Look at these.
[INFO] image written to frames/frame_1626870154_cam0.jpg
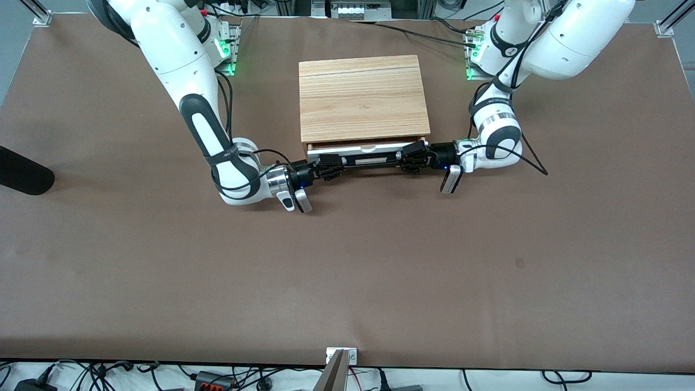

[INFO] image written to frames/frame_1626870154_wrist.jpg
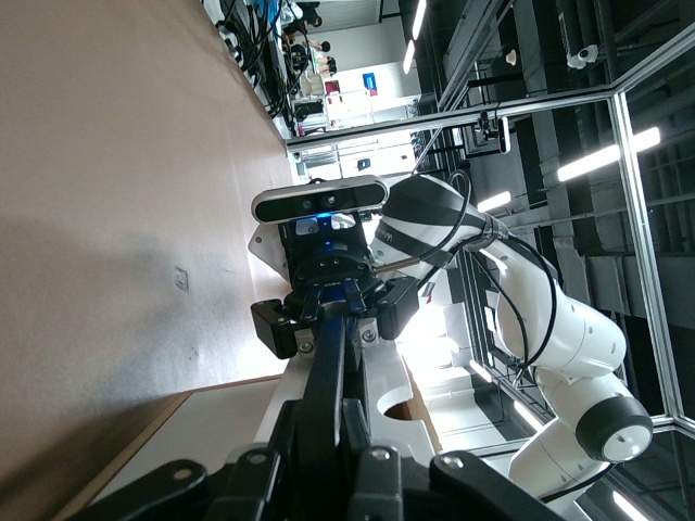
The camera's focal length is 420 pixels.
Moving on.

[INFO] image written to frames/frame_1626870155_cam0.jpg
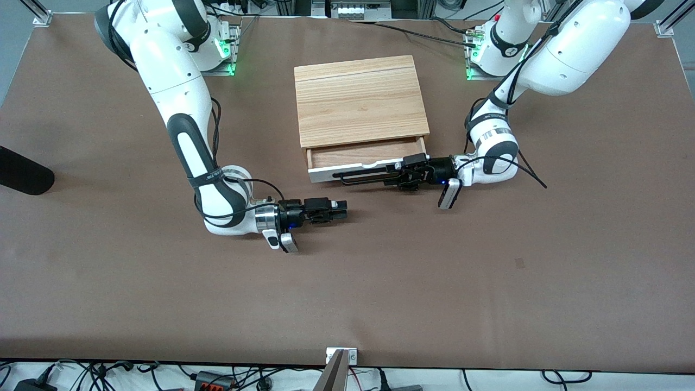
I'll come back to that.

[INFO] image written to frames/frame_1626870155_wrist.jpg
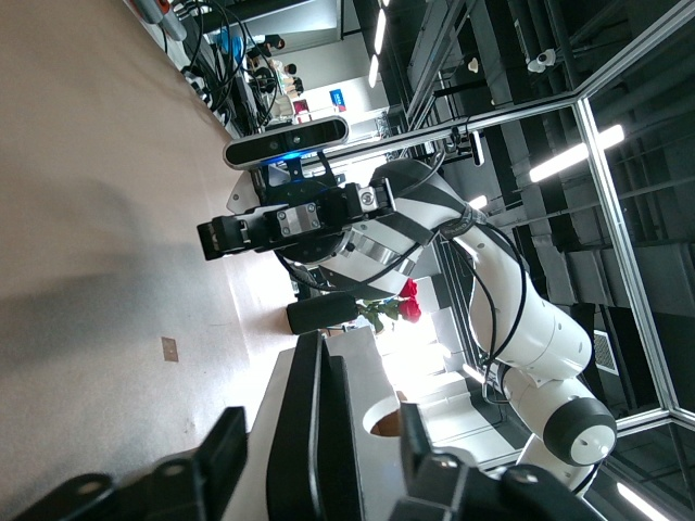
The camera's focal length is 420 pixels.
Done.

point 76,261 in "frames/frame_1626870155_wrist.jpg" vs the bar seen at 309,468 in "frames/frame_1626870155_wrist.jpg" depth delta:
6 inches
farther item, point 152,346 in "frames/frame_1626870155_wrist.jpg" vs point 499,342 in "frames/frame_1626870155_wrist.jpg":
point 499,342 in "frames/frame_1626870155_wrist.jpg"
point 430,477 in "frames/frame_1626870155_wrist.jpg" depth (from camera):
4 inches
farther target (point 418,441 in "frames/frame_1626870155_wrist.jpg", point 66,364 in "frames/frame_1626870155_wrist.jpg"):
point 66,364 in "frames/frame_1626870155_wrist.jpg"
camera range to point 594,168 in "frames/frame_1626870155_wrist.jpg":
57 inches
